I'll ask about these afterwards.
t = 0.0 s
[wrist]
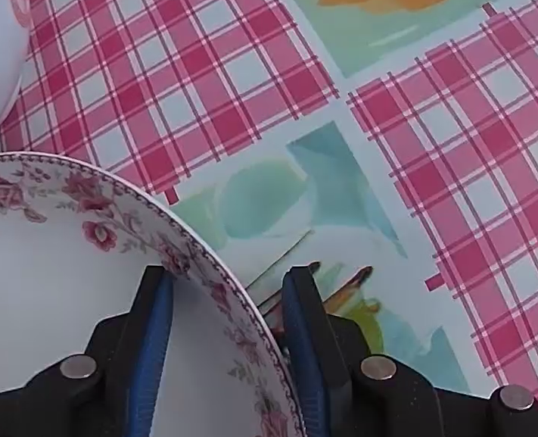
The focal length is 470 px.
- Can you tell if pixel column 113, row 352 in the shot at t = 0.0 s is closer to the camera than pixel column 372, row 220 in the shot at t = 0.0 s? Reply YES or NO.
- YES
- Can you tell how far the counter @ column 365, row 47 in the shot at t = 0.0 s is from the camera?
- 5.5 inches
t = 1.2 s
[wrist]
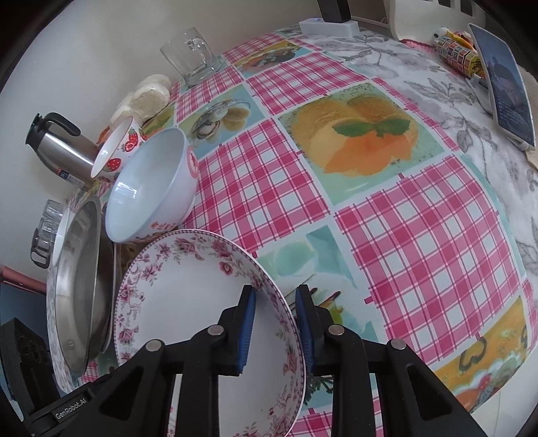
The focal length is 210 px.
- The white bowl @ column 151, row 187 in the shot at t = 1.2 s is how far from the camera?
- 7.2 inches
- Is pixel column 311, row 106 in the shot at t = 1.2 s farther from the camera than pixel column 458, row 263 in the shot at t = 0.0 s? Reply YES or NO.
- YES
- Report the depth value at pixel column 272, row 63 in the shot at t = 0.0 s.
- 5.6 inches
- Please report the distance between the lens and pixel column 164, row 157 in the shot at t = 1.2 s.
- 6.9 inches
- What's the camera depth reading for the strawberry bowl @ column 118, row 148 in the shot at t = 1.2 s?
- 7.7 inches
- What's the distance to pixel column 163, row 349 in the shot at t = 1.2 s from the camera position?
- 2.5 inches
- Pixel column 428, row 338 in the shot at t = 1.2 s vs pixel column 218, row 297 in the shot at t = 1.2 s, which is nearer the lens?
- Pixel column 428, row 338 in the shot at t = 1.2 s
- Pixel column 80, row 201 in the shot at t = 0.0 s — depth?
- 5.1 inches
